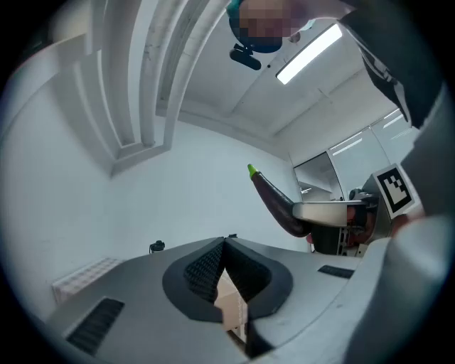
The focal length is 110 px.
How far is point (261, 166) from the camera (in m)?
1.900
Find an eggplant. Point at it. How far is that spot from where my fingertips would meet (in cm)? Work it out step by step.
Where the fingertips would meet: pixel (235, 230), depth ≈ 11.0 cm
Eggplant: pixel (279, 204), depth ≈ 16.8 cm
Forward = object depth − fingertip depth = 16.8 − 11.0 = 5.8 cm
Right of the fingertips ≈ 7.8 cm
Down from the fingertips ≈ -1.5 cm
Total distance = √(forward² + right² + down²) = √(5.8² + 7.8² + (-1.5)²) = 9.8 cm
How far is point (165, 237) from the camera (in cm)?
80.9
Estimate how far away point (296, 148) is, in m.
2.648
